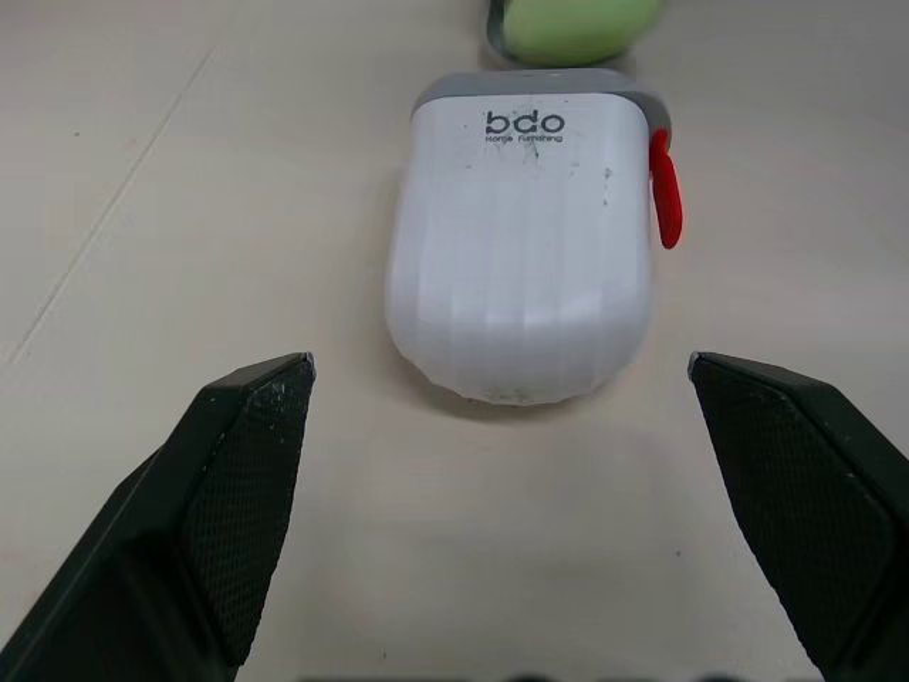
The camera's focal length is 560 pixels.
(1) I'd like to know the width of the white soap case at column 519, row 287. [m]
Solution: 0.059 m or so.
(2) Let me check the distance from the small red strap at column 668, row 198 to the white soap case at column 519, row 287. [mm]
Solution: Straight line: 53 mm.
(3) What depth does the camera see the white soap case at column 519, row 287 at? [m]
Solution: That's 0.121 m.
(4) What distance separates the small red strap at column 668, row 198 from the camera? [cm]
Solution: The small red strap at column 668, row 198 sits about 14.3 cm away.
